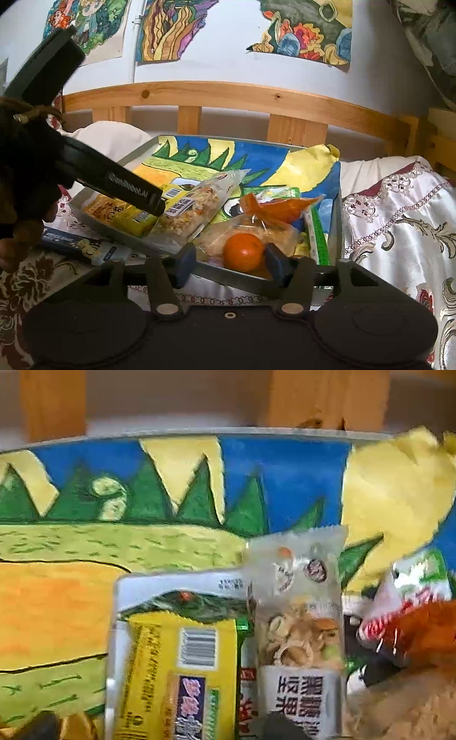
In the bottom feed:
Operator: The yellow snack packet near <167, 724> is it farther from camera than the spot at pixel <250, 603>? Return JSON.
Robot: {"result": false}
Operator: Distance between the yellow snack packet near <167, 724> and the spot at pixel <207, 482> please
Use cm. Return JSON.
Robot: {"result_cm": 17.6}
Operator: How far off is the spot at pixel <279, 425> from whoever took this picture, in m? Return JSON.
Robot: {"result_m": 0.362}
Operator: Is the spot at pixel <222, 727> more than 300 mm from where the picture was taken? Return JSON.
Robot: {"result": false}
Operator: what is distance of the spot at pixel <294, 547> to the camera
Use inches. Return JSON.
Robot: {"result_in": 9.3}
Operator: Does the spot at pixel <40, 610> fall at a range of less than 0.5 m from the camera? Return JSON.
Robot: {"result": true}
